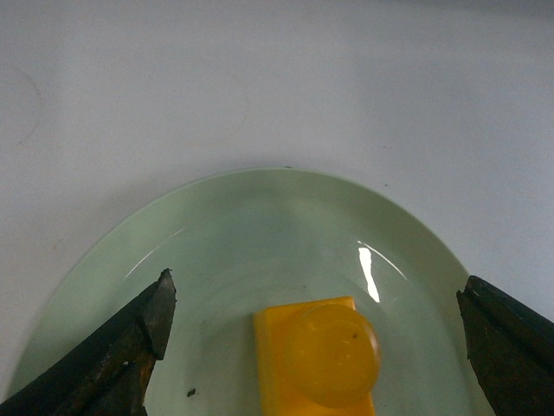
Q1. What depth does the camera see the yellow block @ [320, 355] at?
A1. Roughly 3.5 inches

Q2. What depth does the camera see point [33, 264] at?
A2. Roughly 5.3 inches

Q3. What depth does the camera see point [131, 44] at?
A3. Roughly 7.3 inches

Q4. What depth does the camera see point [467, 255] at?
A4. Roughly 7.1 inches

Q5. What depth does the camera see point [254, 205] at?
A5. Roughly 6.1 inches

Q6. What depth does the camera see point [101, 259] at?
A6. Roughly 5.2 inches

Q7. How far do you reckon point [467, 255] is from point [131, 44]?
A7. Roughly 8.2 inches

